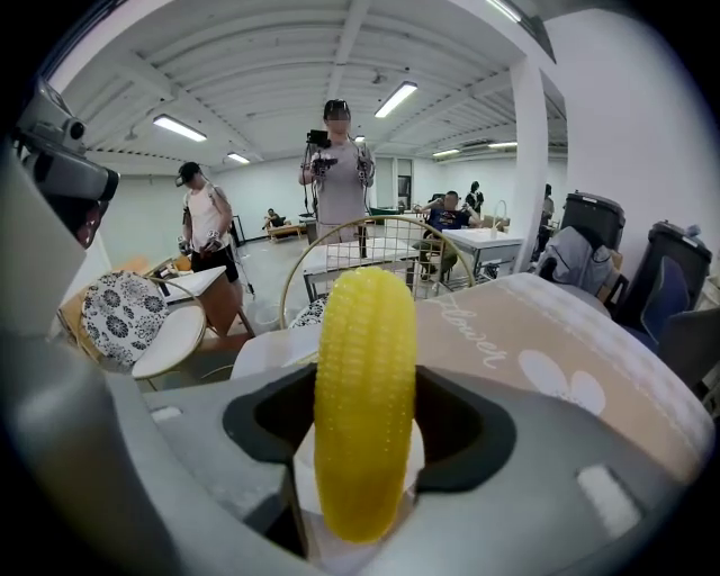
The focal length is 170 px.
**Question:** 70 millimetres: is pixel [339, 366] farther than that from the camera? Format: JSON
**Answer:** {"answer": true}

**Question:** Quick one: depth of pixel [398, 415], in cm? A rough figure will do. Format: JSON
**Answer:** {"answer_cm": 8}

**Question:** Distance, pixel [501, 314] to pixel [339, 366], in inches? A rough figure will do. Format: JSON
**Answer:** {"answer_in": 11}

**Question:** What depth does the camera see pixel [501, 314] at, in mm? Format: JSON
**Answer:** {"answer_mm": 224}

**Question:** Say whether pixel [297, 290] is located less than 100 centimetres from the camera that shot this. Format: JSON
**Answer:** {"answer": false}

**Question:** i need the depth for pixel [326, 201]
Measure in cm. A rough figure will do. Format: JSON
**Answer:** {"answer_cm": 108}

